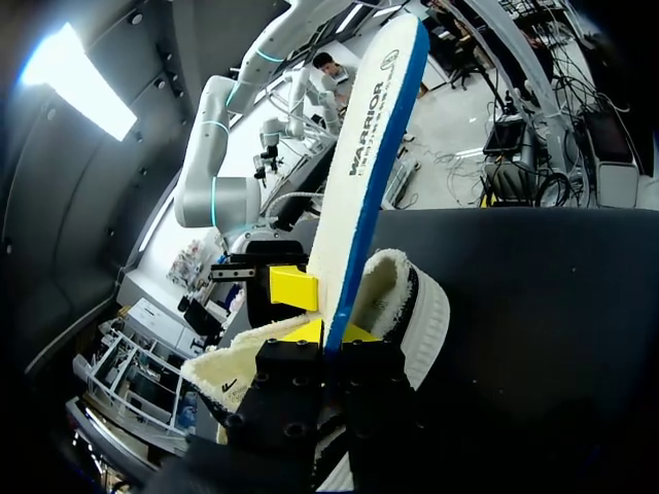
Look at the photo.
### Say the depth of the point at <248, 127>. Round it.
3.9 m.

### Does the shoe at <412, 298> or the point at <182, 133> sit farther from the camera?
The point at <182, 133>.

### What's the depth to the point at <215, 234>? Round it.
4.1 m.

